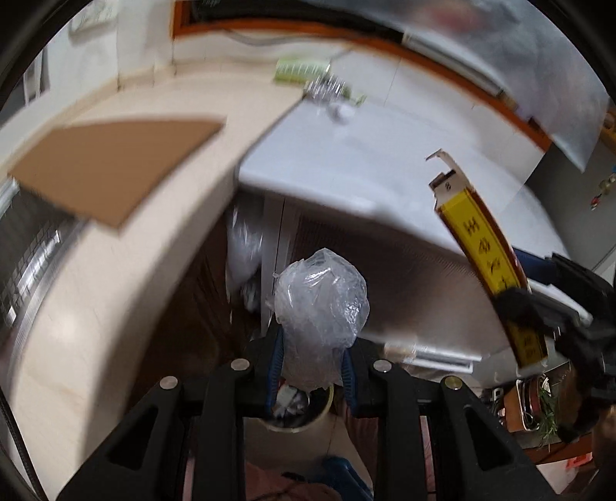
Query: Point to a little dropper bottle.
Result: Not visible
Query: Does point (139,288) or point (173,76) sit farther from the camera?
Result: point (173,76)
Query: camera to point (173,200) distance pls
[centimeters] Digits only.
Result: 14.9
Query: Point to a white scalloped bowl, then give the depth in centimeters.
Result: Not in frame
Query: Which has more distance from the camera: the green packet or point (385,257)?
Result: green packet
